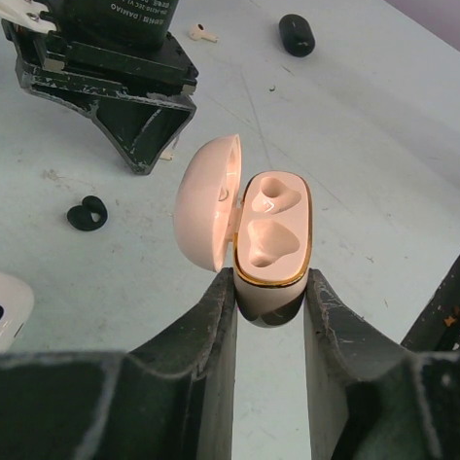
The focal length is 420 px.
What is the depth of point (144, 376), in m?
0.042
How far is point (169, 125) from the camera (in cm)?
29.4
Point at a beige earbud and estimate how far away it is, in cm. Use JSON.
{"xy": [200, 34], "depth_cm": 45.5}
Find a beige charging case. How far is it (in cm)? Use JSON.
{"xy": [263, 224], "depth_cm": 12.4}
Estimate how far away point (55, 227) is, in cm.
28.1
